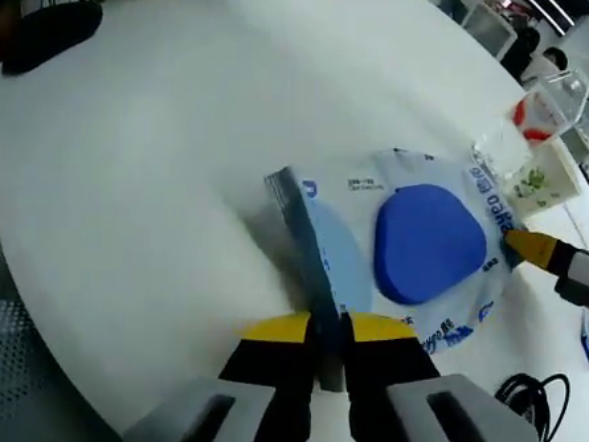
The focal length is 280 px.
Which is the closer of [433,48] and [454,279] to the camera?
[454,279]

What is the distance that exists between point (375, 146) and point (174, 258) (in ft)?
0.516

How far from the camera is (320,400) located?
0.370 ft

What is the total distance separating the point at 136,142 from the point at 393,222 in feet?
0.502

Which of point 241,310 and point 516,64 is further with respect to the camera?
point 516,64

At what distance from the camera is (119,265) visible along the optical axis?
0.356 ft

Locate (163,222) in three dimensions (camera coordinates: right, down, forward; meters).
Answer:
(-0.063, 0.002, 0.124)

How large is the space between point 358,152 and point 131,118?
0.151 meters

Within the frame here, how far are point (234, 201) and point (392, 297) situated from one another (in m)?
0.097

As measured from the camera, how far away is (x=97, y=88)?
0.137 m

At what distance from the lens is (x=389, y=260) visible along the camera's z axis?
0.143 m

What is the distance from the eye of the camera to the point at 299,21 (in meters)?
0.251

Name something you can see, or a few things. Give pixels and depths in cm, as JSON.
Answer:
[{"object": "wet-wipe pack", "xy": [418, 252], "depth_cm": 15.2}, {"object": "white table", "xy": [134, 172], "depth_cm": 12.8}]

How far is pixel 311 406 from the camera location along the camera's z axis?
0.110m

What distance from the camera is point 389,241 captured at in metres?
0.147

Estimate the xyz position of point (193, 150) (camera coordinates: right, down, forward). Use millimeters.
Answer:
(-56, -38, 145)

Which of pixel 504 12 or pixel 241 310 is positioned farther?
pixel 504 12

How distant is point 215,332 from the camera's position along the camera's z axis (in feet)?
0.368
